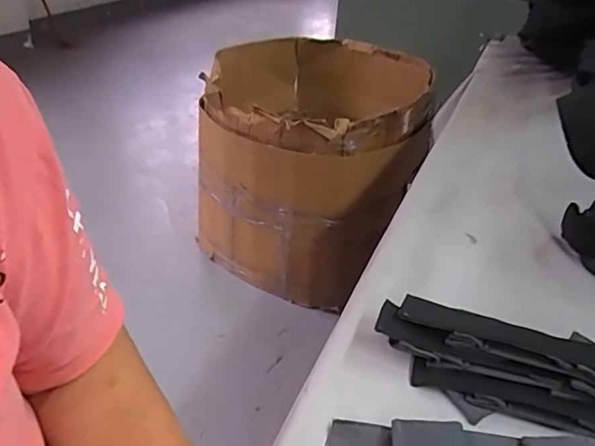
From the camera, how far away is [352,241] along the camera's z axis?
1549mm

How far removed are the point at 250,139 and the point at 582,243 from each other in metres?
0.998

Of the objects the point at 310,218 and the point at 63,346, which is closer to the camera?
the point at 63,346

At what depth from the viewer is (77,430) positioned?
1.041 feet

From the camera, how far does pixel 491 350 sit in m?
0.467

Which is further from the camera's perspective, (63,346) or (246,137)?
(246,137)

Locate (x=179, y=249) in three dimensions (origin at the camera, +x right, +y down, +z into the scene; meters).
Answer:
(-0.445, 0.100, 2.004)

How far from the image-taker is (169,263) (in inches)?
77.15

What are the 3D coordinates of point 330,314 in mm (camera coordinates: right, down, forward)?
(106, 292, 1697)

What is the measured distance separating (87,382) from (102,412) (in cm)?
2.3

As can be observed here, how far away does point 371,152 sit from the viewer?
147.7 cm

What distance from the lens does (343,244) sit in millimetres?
1555

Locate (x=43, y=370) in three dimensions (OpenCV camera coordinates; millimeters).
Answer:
(-145, 84, 301)

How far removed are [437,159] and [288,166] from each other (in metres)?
0.557

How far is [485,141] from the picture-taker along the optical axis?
46.80 inches

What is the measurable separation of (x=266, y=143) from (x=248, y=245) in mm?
365

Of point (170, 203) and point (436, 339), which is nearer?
point (436, 339)

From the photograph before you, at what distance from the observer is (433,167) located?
3.404 feet

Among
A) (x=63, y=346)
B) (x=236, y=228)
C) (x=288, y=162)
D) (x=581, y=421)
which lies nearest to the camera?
(x=63, y=346)

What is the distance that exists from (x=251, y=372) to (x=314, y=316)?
0.956 ft

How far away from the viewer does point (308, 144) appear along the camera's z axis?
4.792 ft

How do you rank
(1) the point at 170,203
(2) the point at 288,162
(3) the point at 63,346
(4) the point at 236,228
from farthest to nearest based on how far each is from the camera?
(1) the point at 170,203 > (4) the point at 236,228 > (2) the point at 288,162 > (3) the point at 63,346

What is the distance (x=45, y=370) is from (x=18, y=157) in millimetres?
134
